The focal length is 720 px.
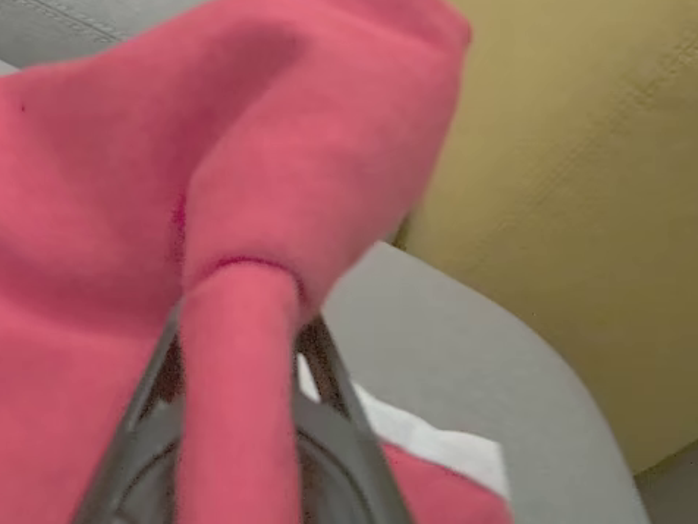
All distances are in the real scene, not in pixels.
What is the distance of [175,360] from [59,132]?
0.048 meters

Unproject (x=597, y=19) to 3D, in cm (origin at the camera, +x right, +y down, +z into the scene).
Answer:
(16.3, -16.1, 50.7)

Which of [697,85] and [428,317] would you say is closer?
[428,317]

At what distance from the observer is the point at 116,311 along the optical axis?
4.10 inches

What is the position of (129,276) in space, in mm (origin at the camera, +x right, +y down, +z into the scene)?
(-33, 2, 104)

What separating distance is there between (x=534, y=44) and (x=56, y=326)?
524 mm

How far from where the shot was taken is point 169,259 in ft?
0.338

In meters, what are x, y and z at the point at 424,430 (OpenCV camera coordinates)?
(0.024, 0.056, 0.248)

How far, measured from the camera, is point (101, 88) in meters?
0.105

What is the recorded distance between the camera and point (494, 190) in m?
0.544

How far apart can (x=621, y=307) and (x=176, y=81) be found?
0.496 m

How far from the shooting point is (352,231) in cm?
9.1

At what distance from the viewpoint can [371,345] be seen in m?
0.344

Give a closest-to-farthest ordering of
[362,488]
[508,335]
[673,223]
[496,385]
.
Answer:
[362,488]
[496,385]
[508,335]
[673,223]

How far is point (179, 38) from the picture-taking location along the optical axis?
10.0cm

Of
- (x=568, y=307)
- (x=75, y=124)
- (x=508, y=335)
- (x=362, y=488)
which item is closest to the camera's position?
(x=362, y=488)

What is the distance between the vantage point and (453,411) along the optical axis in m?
0.347

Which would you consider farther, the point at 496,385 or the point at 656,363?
the point at 656,363

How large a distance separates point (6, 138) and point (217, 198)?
0.051 metres

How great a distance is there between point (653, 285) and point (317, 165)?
489mm

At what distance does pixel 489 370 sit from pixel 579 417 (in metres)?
0.071

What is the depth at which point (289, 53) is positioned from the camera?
0.094 m
